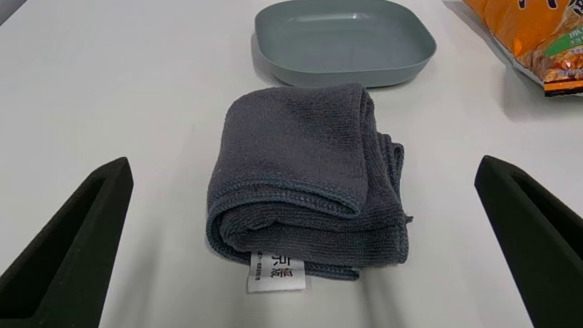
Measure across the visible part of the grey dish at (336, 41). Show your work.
True size ~ 13.7 cm
Edges: (257, 42), (435, 42)
Size in the image = 435 - 257 = 178 px
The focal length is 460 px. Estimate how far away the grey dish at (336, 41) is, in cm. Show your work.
Depth = focal length * true size / size in the image = 460 * 13.7 / 178 = 35.4 cm
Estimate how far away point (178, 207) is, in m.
0.250
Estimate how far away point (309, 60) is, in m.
0.365
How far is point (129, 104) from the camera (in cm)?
32.9
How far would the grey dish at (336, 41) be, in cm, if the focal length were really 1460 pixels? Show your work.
Depth = focal length * true size / size in the image = 1460 * 13.7 / 178 = 112.4 cm
